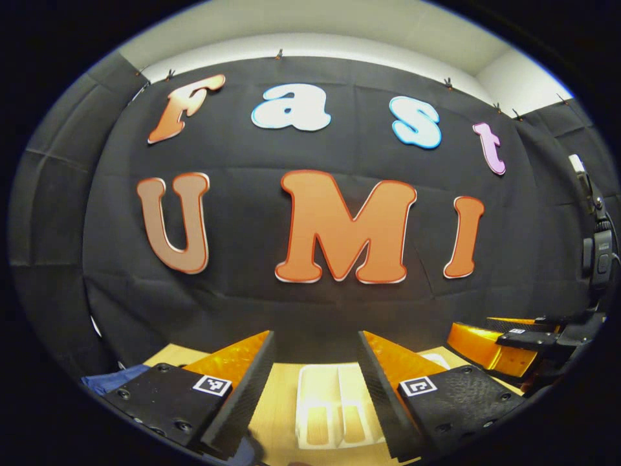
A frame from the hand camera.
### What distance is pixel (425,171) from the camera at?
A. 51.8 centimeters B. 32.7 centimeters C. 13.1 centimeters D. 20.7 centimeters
A

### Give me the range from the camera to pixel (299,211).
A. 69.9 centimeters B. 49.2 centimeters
B

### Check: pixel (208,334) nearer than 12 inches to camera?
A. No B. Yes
A

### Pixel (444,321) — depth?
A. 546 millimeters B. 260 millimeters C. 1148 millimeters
A

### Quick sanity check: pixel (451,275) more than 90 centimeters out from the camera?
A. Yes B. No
B

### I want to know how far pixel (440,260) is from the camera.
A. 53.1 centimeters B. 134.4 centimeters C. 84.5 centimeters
A

